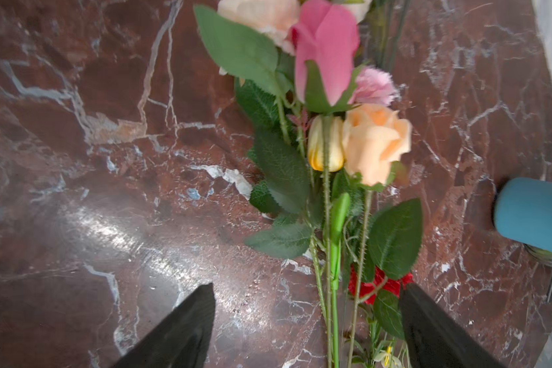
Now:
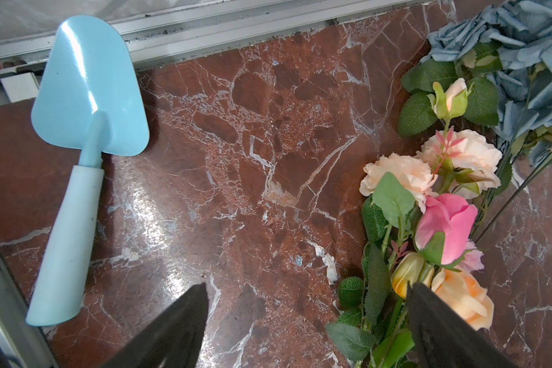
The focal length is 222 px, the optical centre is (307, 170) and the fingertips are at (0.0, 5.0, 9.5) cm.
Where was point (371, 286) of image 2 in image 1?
[273, 175]
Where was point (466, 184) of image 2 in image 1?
out of view
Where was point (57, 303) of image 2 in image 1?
out of view
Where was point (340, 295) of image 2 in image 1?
[260, 203]
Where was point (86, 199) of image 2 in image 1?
out of view
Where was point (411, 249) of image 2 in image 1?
[311, 113]
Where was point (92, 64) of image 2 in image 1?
out of view
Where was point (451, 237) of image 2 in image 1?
[326, 63]
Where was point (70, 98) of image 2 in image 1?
out of view
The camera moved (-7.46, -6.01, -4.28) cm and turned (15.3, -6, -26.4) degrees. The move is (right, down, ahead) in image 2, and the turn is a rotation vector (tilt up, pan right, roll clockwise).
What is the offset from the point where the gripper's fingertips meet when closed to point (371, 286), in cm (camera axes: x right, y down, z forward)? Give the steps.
Match in image 1: (273, 175)
Lens distortion: small
Corrected for the turn = (273, 175) rotated by (-15.3, 6, 26.4) degrees = (283, 223)
Disparity in x = 283 - 371 = -88 px
Pixels from centre = 283 - 307 = -24 px
Depth = (focal length * move right - pixels from centre * move ahead) / disparity = (222 * (-7.46) - (-24) * (-4.28)) / (-88) = (-1656.12 - 102.72) / (-88) = -1758.84 / (-88) = 20.0 cm
Right of the camera ≈ 5.8 cm
Down from the camera ≈ 9.8 cm
Offset = (right, down, depth) - fingertips = (5.8, 9.8, 20.0) - (0.0, 5.0, 9.5) = (5.8, 4.8, 10.5) cm
Would closing now pinch that exact spot? no
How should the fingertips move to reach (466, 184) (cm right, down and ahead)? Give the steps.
Match in image 1: out of view, so can't triangulate
Estimated depth ≈ 21.6 cm
Right of the camera = (x - centre x) * depth / focal length = (466 - 307) * 21.6 / 222 = 15.5 cm
Down from the camera = (y - centre y) * depth / focal length = (184 - 170) * 21.6 / 222 = 1.4 cm
Offset = (right, down, depth) - fingertips = (15.5, 1.4, 21.6) - (0.0, 5.0, 9.5) = (15.5, -3.6, 12.1) cm
Would closing now pinch that exact spot? no
